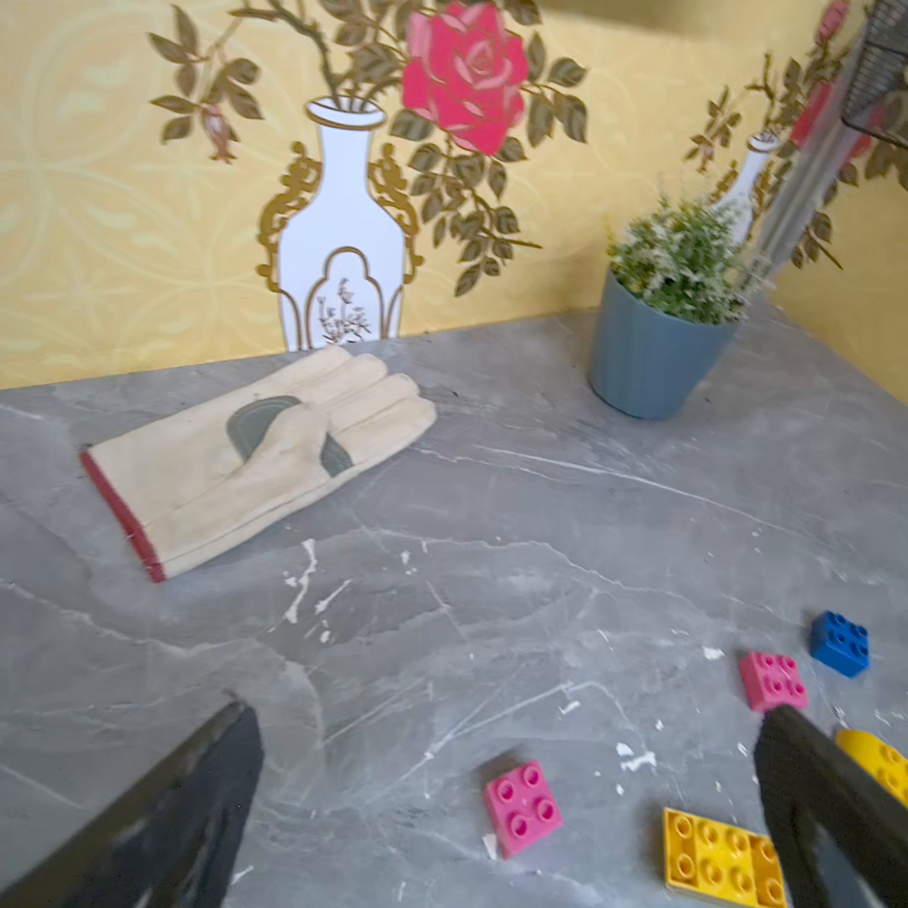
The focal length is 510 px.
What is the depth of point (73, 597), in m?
0.314
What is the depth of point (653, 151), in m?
0.610
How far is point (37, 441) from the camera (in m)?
0.382
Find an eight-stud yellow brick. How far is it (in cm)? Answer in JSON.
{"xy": [717, 858], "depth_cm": 27.1}
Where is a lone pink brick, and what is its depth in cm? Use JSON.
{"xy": [522, 806], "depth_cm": 26.8}
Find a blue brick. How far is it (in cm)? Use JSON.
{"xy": [838, 643], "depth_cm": 37.0}
